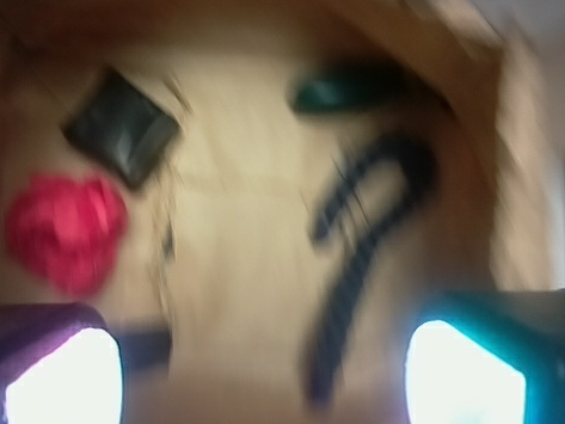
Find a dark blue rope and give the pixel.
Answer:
(392, 216)

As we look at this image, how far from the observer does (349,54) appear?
0.776 ft

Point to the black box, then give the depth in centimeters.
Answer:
(124,126), 20.2 centimeters

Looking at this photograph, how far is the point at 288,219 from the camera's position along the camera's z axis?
237 millimetres

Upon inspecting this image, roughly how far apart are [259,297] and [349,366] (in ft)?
0.224

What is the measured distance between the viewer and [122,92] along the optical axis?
0.203 metres

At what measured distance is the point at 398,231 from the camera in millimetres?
254

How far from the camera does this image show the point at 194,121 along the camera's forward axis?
225 mm

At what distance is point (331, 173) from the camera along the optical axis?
0.245 m

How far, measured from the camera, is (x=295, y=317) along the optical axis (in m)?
0.234

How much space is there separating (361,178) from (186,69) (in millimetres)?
125

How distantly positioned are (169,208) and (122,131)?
49 mm

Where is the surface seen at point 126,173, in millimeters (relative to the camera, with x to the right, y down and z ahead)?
(-83, -20, 204)

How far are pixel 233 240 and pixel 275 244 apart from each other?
25 millimetres

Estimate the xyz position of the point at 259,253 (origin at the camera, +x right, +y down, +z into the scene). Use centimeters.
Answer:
(-1.3, 2.5, 23.2)

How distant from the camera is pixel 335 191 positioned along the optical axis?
0.245 meters

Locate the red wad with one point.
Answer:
[67,227]
